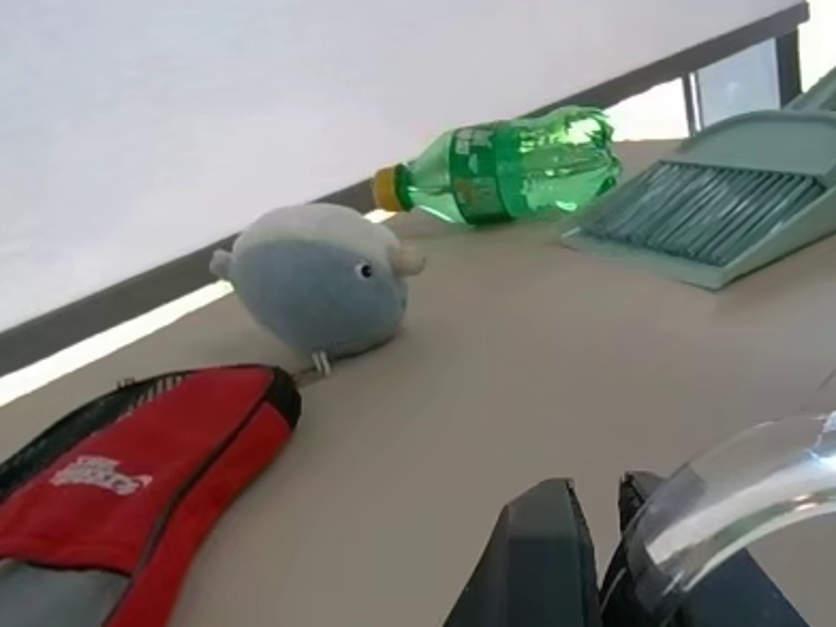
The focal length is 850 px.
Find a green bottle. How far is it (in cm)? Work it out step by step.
Pixel: (520, 170)
Edges: (375, 198), (610, 151)
Apparent span = sqrt((610 - 375)^2 + (198 - 151)^2) = 240 px
Physical span: about 16.5 cm
Distance = focal length * physical span / apparent span = 850 * 16.5 / 240 = 58.4 cm
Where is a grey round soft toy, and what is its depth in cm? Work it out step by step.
Pixel: (321, 272)
Edges: (265, 216), (388, 339)
Apparent span = sqrt((388 - 265)^2 + (339 - 216)^2) = 174 px
Physical span: about 8.0 cm
Distance = focal length * physical span / apparent span = 850 * 8.0 / 174 = 39.1 cm
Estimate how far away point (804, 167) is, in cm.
41.6
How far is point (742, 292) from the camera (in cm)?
38.2
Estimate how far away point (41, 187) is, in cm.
59.8
